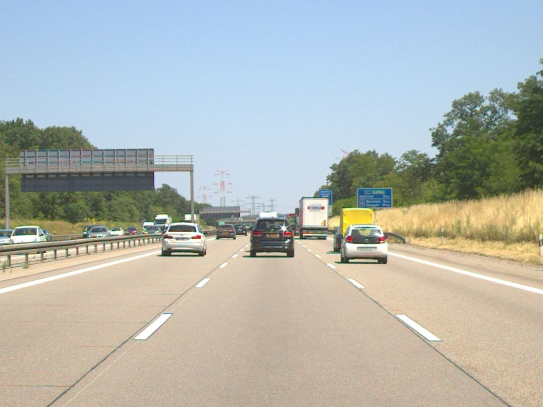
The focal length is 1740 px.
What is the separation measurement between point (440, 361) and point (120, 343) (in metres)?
4.19

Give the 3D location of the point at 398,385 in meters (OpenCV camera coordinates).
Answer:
(1.16, 1.66, 15.91)

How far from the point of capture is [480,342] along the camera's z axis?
70.9 feet

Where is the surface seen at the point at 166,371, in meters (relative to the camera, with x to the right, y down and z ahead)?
(-1.05, 1.67, 17.35)

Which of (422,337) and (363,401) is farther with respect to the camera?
(422,337)

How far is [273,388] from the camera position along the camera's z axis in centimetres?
1562

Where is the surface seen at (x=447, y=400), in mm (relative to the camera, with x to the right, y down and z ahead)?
(1483, 1645, 14571)

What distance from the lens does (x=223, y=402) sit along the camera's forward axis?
47.2 ft

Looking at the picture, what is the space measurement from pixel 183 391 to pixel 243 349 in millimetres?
4759

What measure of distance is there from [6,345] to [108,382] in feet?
16.0

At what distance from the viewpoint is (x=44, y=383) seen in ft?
51.9

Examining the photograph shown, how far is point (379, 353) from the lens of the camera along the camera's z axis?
19.8 m

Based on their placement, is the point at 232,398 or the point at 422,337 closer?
the point at 232,398

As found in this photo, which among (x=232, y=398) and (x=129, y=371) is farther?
(x=129, y=371)

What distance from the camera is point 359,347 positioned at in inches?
810

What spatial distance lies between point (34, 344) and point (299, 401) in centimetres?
675

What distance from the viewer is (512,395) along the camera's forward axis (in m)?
15.1

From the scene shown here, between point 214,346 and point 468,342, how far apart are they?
3.28 meters

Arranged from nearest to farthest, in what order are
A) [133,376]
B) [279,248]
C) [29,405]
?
[29,405], [133,376], [279,248]

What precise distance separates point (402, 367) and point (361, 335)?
4.81 meters

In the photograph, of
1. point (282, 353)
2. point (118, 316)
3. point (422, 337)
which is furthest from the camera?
point (118, 316)

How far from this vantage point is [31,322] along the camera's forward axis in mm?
25293

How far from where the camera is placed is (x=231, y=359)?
1888cm
